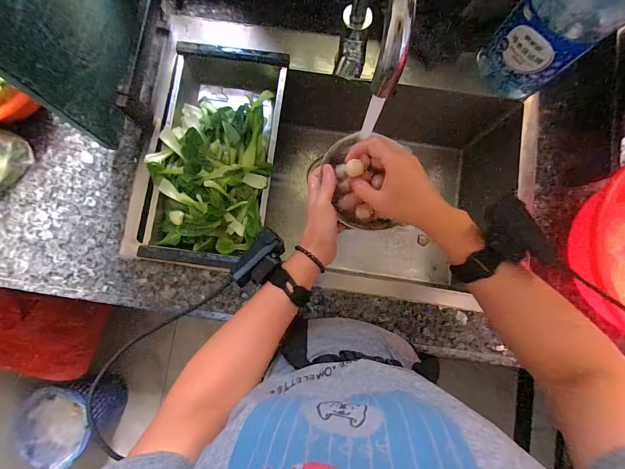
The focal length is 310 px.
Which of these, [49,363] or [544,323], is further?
[49,363]

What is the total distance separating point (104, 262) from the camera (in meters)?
0.51

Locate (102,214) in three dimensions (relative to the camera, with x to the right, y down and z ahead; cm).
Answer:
(-35.7, -3.3, 52.1)

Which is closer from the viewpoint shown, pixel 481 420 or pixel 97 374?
pixel 481 420

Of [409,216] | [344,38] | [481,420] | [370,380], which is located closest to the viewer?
[481,420]

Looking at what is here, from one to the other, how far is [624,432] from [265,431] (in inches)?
11.18

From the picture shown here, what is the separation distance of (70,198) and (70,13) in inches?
11.17

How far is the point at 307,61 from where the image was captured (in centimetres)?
93.8

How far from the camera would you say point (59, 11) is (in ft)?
1.16

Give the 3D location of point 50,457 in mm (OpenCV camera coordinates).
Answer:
(-858, 730, 1002)

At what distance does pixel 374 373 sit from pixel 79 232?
519 mm

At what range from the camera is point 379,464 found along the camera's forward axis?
0.18m

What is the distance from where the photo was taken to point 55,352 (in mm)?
940

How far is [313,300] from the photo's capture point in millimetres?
509

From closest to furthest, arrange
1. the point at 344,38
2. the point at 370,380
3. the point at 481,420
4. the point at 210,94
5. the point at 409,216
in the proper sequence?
1. the point at 481,420
2. the point at 370,380
3. the point at 409,216
4. the point at 344,38
5. the point at 210,94

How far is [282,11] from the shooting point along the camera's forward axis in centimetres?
60.1

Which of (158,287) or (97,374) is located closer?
(158,287)

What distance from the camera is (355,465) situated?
0.17m

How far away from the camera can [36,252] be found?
1.672 ft

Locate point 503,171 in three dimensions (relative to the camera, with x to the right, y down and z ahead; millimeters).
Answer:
(346, -114, 569)

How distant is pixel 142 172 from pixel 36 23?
229mm

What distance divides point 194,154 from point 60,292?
1.029 feet

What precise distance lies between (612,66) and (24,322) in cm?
130.5
